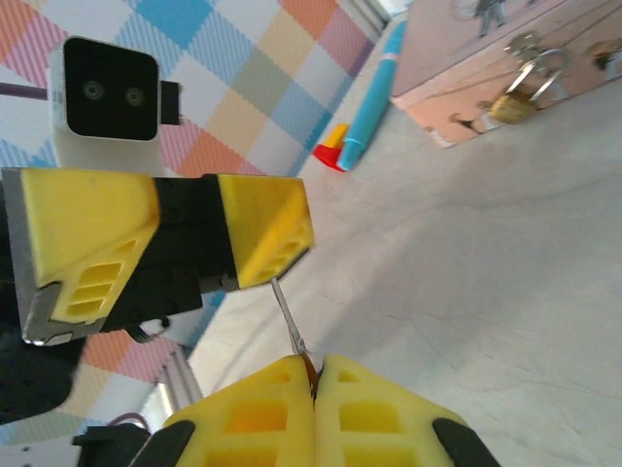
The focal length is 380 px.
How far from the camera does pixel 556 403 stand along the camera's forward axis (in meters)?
0.226

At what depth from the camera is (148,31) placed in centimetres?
58.0

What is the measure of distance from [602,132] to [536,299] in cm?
14.0

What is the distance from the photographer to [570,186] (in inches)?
11.21

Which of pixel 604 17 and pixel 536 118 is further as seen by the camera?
pixel 536 118

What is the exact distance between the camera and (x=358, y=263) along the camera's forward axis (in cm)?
42.7

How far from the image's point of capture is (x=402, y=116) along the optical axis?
503 millimetres

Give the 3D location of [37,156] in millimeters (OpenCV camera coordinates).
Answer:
(-383, -112, 538)

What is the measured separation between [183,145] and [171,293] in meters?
0.507

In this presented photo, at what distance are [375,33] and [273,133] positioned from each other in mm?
295

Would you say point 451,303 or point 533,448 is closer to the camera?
point 533,448

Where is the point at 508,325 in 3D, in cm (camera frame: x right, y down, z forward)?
(14.4, 6.4, 26.9)

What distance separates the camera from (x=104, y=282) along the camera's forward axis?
0.118m

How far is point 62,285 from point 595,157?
342 mm

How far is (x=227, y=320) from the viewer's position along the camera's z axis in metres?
0.595

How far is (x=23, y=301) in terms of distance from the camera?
0.384ft

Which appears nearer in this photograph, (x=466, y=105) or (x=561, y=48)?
(x=561, y=48)
